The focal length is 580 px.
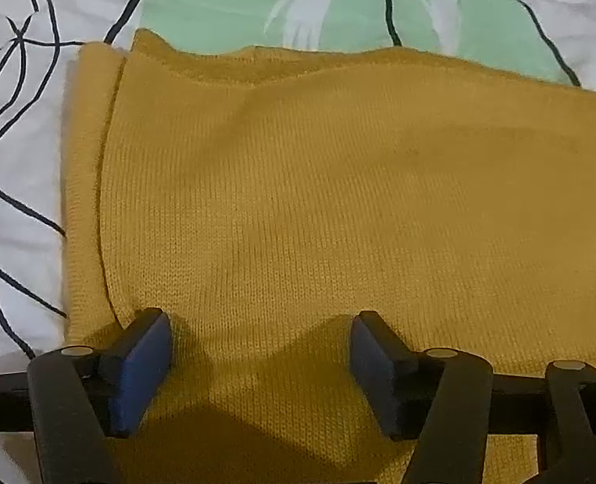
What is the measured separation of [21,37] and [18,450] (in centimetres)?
16.9

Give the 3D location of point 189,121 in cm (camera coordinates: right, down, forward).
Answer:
(-3.5, -3.9, 18.2)

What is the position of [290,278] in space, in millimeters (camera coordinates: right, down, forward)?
(-2, 10, 153)

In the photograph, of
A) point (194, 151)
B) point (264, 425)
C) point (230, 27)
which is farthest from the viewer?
point (230, 27)

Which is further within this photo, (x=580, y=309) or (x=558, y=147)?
(x=558, y=147)

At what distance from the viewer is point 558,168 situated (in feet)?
0.66

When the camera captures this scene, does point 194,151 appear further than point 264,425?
Yes

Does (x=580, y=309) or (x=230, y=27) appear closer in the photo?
(x=580, y=309)

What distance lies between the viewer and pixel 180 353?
0.14 m

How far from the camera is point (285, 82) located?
204mm

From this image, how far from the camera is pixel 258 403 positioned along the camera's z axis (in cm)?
13.0

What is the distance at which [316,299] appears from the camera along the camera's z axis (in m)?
0.15

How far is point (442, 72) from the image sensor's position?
21.3 cm

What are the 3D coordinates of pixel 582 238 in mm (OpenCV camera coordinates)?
(97, 0, 182)

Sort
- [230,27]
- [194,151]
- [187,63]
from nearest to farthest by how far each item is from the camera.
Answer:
[194,151], [187,63], [230,27]

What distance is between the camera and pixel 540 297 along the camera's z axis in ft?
0.54

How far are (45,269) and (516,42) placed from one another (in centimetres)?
24.6

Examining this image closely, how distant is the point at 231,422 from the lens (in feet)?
0.40

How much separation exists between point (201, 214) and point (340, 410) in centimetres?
6.5

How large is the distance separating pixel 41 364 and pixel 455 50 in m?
0.24

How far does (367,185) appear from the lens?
178 mm

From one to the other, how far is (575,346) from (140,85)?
0.529 feet

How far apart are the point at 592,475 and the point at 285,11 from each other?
0.756 ft
